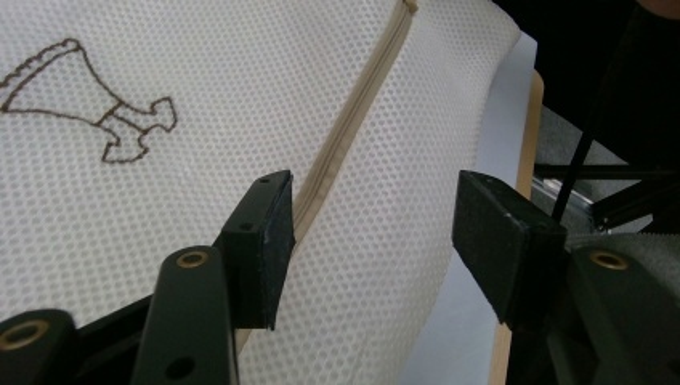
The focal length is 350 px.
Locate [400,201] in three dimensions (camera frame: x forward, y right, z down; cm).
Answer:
(18.5, 3.2, 0.4)

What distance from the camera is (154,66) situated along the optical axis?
192mm

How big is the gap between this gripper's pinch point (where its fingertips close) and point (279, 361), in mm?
83

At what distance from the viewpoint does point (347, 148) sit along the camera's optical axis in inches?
7.46

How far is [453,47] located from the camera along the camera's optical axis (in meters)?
0.23

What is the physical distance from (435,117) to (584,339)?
165mm

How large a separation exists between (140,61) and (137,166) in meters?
0.07

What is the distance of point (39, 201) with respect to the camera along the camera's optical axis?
146mm

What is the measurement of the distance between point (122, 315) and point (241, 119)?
143mm

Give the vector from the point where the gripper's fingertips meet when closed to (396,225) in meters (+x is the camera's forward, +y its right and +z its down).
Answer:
(0.069, 0.019, 0.015)

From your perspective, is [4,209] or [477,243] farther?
[4,209]

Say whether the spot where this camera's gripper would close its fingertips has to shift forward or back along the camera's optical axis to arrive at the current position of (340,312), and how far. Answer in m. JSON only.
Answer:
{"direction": "forward", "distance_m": 0.047}

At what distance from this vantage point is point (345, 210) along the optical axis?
177 mm

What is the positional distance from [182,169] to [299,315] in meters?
0.09

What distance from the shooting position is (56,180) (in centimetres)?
15.1

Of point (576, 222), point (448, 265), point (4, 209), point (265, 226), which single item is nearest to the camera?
point (265, 226)

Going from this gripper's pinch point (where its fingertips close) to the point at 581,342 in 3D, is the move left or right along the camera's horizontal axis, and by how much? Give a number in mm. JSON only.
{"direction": "right", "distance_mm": 36}

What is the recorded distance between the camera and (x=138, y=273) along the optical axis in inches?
5.75

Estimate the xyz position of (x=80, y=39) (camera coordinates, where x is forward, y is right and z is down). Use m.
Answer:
(0.182, -0.137, -0.081)

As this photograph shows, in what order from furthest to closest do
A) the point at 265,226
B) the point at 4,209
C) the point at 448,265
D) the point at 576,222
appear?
the point at 576,222
the point at 448,265
the point at 4,209
the point at 265,226

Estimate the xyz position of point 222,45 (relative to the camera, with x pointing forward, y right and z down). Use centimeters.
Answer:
(21.0, -7.1, -8.9)

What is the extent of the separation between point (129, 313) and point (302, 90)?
16.4 centimetres

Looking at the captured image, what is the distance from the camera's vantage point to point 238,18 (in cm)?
22.3

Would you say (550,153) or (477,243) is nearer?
(477,243)

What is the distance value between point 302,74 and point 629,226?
1.48 meters

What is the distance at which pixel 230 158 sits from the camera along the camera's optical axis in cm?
18.2

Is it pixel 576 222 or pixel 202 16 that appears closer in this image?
pixel 202 16
